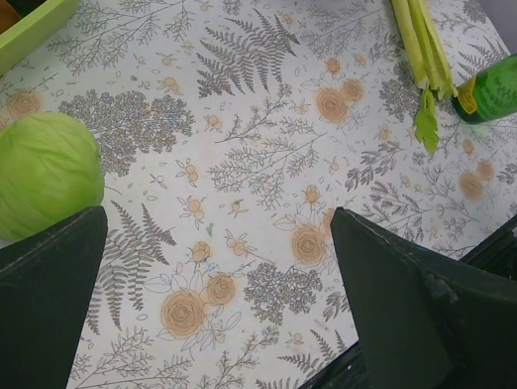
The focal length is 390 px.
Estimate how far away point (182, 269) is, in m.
0.357
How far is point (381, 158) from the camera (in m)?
0.467
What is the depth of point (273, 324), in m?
0.370
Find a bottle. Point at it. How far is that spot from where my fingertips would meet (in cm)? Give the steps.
Where the fingertips would meet: pixel (219, 217), depth: about 14.9 cm
Bottle: pixel (513, 84), depth: about 45.6 cm
Ahead = object depth - fingertip depth = 45.6 - 14.9 = 30.7 cm
Right of the fingertips: about 34.7 cm
Down from the fingertips: about -12.0 cm
Straight-line distance = sqrt(ahead^2 + right^2 + down^2) = sqrt(30.7^2 + 34.7^2 + (-12.0)^2) = 47.9 cm
